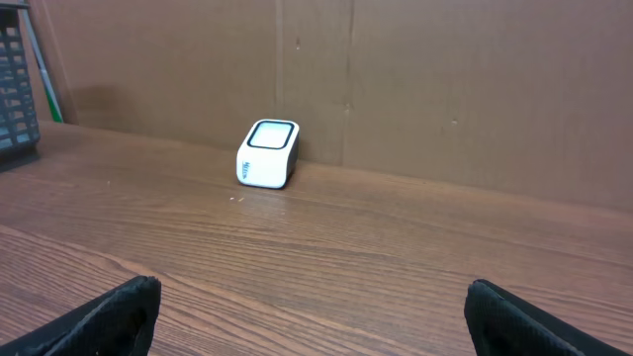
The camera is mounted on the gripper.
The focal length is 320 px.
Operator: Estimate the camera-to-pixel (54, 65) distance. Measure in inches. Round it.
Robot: 33 in
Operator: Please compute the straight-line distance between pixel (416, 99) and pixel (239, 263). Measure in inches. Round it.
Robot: 16 in
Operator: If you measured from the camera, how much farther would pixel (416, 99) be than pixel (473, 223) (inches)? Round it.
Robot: 3 in
